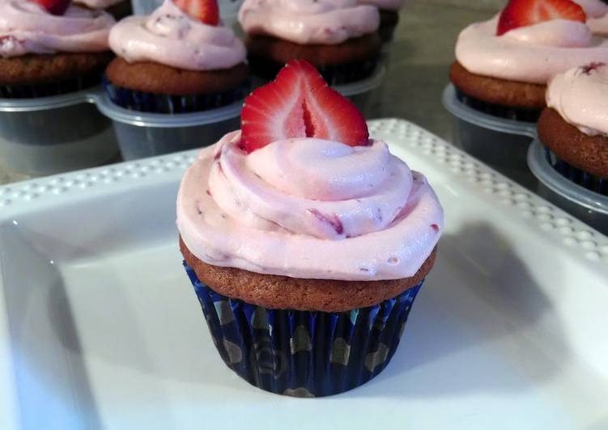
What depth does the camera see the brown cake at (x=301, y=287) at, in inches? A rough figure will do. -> 10 inches
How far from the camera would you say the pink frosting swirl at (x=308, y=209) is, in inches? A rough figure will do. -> 10 inches
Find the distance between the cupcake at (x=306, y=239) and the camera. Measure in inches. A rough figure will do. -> 10 inches
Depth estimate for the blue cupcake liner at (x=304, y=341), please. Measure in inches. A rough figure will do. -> 10 inches
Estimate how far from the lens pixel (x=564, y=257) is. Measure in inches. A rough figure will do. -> 11 inches
